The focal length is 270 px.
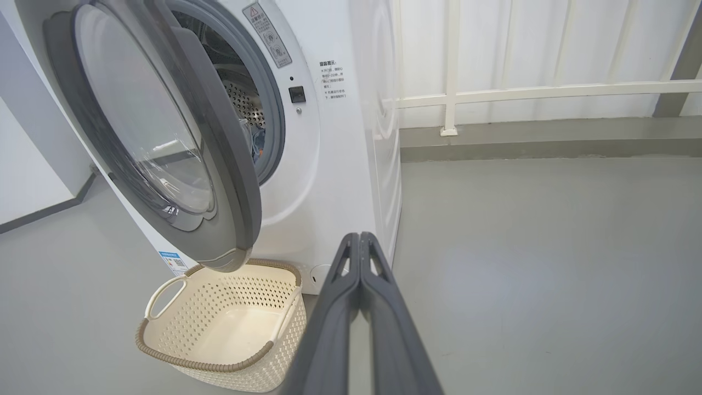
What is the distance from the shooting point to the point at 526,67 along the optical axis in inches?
38.28

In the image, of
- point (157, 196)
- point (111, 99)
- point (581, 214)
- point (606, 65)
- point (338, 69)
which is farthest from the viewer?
point (606, 65)

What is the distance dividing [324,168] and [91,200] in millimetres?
1488

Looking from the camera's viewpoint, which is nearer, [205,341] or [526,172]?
[205,341]

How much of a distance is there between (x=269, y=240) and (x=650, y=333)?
2.306 ft

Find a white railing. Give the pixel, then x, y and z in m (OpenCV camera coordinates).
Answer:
(548,90), at (0.736, -0.404, 0.990)

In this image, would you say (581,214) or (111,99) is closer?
(111,99)

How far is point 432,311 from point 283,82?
0.505m

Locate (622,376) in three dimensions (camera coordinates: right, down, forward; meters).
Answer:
(0.416, 0.276, 0.388)

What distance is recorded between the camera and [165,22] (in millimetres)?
212

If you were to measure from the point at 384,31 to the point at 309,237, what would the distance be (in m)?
0.412

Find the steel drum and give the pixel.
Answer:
(241,103)

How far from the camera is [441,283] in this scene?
0.604 meters

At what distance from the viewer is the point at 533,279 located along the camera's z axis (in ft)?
1.879

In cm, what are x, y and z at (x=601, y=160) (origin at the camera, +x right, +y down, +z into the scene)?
(90.2, -13.6, 94.3)

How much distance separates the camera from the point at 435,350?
47.6 cm

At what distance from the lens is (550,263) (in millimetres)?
600

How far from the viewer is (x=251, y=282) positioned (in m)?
0.597

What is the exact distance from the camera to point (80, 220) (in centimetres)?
109.4
